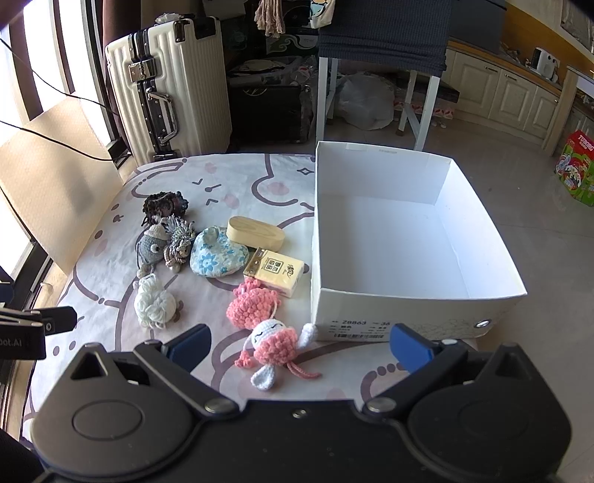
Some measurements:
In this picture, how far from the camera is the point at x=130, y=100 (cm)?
51.2 centimetres.
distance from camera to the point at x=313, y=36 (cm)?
100.9 centimetres.
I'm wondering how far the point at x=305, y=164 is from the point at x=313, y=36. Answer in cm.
93.9 centimetres.
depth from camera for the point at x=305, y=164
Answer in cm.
60.5 centimetres.
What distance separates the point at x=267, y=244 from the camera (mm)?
422 millimetres.
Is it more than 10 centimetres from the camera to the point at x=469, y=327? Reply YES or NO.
YES.
